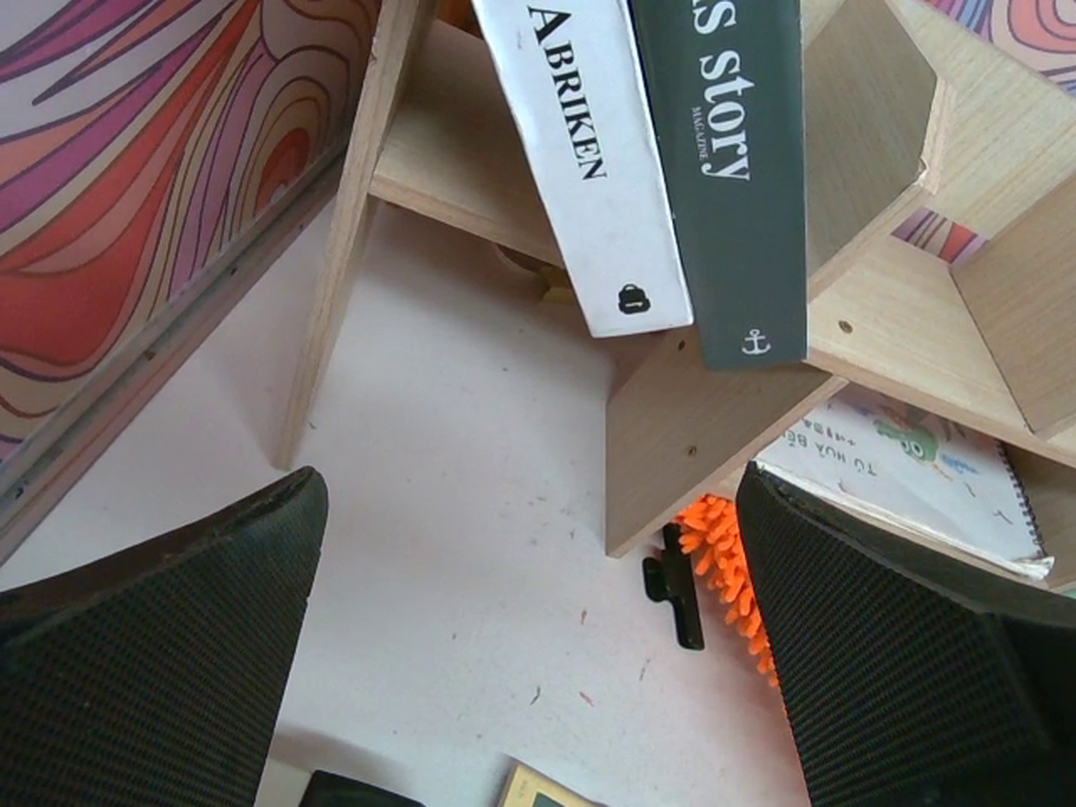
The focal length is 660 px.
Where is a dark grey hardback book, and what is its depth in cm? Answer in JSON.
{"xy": [723, 59], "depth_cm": 16.8}
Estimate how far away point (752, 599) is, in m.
0.45
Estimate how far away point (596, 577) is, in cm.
49.2
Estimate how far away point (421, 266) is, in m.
0.60
